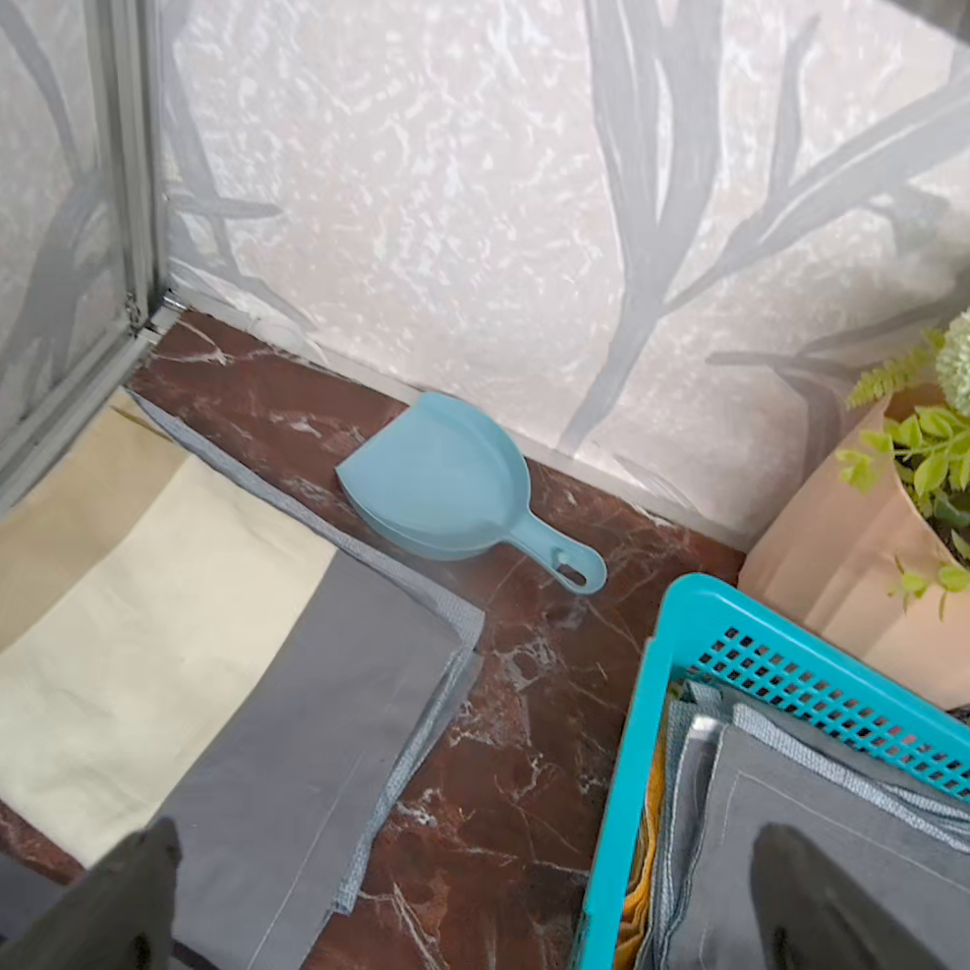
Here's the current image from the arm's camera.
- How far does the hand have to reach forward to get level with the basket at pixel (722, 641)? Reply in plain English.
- Around 27.4 centimetres to go.
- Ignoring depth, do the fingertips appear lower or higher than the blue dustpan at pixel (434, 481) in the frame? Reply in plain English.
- In the frame, the fingertips appear lower than the blue dustpan at pixel (434, 481).
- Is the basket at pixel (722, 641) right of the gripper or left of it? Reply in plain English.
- Hmm, right.
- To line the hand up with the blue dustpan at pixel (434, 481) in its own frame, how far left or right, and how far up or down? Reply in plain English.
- Move the gripper 1.9 centimetres to the left and 14.1 centimetres down.
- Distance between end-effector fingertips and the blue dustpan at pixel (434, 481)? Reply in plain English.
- roughly 42.4 centimetres
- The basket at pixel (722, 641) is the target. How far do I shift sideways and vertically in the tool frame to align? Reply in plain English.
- Aligning the claw with the basket at pixel (722, 641) in the tool frame takes 16.9 centimetres to the right and 18.5 centimetres down.
